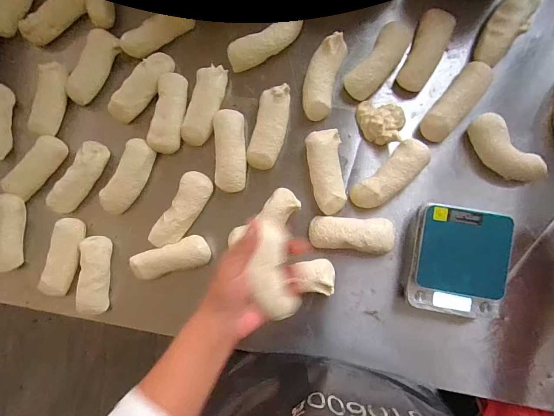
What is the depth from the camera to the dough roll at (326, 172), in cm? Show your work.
Edges: (321, 130), (331, 215)
Real size parallel to the image plane ≈ 11.4 cm
Size in the image = √((331 − 321)² + (215 − 130)²) = 86 px
Focal length ≈ 330 px
Distance from the camera = focal length × real size ÷ size in the image = 330 × 11.4 ÷ 86 = 43.7 cm
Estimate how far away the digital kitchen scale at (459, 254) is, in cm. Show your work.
Edges: (469, 208), (451, 315)
Real size parallel to the image plane ≈ 12.8 cm
Size in the image = √((469 − 451)² + (315 − 208)²) = 109 px
Distance from the camera = focal length × real size ÷ size in the image = 330 × 12.8 ÷ 109 = 38.8 cm
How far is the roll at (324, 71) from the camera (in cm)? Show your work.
Edges: (335, 31), (310, 120)
Real size parallel to the image plane ≈ 12.3 cm
Size in the image = √((335 − 310)² + (120 − 31)²) = 92 px
Distance from the camera = focal length × real size ÷ size in the image = 330 × 12.3 ÷ 92 = 44.1 cm
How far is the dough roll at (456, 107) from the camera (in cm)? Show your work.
Edges: (487, 64), (426, 139)
Real size parallel to the image plane ≈ 12.5 cm
Size in the image = √((487 − 426)² + (139 − 64)²) = 97 px
Distance from the camera = focal length × real size ÷ size in the image = 330 × 12.5 ÷ 97 = 42.5 cm
